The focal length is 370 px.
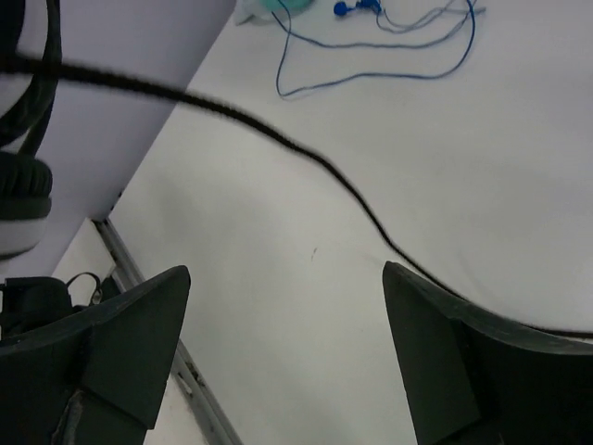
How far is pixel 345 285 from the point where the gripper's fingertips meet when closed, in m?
0.195

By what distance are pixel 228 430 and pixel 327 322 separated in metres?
0.153

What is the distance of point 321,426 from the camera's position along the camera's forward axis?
306 millimetres

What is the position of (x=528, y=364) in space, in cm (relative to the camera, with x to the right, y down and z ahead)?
(3.6, 2.2, 5.6)

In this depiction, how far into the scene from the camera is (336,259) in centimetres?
34.9

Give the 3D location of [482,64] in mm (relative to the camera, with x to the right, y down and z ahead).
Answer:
(163, -143, 321)

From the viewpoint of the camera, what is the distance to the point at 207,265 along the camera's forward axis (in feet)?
1.506

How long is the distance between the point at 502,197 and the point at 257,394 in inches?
11.05

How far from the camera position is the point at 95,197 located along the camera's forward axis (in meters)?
0.699

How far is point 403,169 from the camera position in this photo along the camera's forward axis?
0.337m

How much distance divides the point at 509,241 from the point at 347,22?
0.328 meters

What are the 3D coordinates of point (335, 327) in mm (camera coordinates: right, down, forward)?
(34, 91, 326)

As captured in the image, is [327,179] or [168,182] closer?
[327,179]

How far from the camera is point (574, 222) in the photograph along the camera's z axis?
0.245 m

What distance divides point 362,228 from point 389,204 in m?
0.033

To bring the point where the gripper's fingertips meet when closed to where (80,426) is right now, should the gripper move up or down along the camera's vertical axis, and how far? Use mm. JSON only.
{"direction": "down", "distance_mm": 23}

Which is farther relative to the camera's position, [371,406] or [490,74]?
[490,74]

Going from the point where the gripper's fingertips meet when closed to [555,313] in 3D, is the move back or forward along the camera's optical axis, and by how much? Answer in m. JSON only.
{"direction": "forward", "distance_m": 0.086}

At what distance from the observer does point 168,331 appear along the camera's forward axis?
0.125 m

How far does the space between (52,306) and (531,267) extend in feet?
1.597

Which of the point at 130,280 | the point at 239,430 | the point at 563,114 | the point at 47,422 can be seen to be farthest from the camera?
the point at 130,280

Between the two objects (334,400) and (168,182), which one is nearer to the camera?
(334,400)

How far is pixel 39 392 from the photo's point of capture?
0.064 meters

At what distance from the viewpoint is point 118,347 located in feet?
0.300

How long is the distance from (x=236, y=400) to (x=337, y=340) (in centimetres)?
13.1

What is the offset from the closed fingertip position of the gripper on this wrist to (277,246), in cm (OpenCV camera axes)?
(-1.7, 0.4, 25.0)

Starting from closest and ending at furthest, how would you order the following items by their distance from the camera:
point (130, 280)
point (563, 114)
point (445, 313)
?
point (445, 313)
point (563, 114)
point (130, 280)
